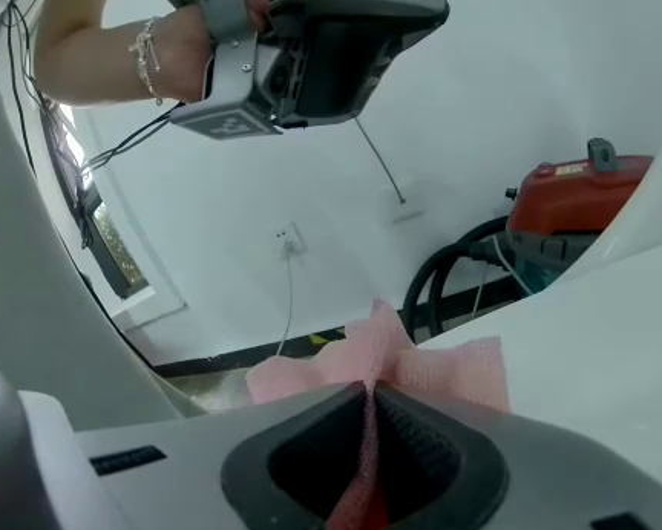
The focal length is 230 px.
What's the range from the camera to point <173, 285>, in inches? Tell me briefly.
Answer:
From the viewpoint of this photo, point <173, 285> is 32.6 in away.
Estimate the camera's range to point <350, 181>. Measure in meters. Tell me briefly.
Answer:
In camera coordinates, point <350, 181> has a depth of 0.577 m.
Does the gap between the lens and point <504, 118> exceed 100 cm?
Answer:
no
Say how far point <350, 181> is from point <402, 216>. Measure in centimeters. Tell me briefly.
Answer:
Measured point to point, point <350, 181> and point <402, 216> are 16.5 cm apart.
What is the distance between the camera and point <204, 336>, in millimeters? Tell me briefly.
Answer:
The distance from the camera to point <204, 336> is 901 mm.
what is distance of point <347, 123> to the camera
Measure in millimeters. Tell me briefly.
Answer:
Point <347, 123> lies at roughly 522 mm from the camera.
